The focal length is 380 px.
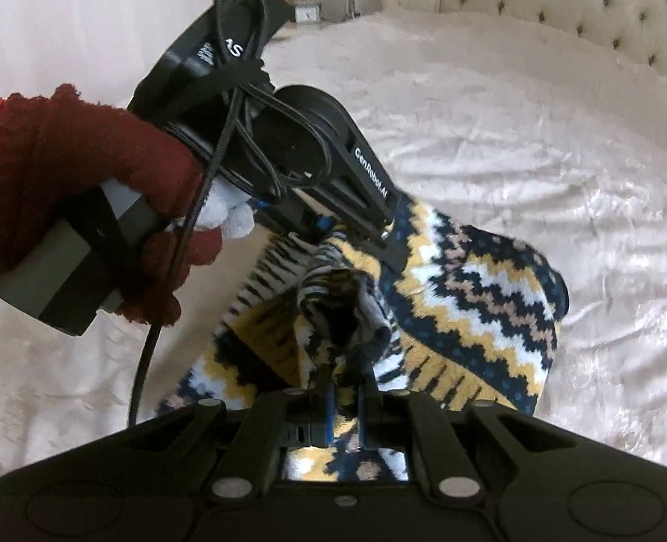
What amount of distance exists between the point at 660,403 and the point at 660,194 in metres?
0.420

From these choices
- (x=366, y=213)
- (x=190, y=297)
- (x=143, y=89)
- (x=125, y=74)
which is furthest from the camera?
(x=125, y=74)

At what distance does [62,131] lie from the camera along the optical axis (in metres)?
0.105

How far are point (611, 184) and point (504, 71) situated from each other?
0.487 meters

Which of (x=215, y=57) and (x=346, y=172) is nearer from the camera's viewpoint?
(x=215, y=57)

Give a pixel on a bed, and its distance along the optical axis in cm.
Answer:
(575, 118), 63.2 cm

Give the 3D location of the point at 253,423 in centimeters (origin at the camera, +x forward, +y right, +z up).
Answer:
(7.7, -1.7, -3.2)

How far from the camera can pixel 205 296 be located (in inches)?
12.45

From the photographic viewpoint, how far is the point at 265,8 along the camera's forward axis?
0.459 feet

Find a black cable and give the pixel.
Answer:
(236,107)

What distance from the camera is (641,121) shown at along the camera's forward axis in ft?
2.150

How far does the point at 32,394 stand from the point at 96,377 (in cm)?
7.2

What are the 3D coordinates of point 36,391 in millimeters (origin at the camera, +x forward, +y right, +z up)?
(244, -255, -98)

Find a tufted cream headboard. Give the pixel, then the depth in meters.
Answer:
(602, 3), 0.872 meters

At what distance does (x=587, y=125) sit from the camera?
24.03 inches

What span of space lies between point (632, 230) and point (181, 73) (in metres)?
0.504

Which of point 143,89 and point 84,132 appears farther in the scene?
point 143,89

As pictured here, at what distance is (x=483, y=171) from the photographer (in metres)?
0.460

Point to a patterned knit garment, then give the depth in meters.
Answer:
(477, 299), 0.260 meters

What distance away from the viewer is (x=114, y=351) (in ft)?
0.903

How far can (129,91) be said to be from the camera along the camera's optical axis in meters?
1.155
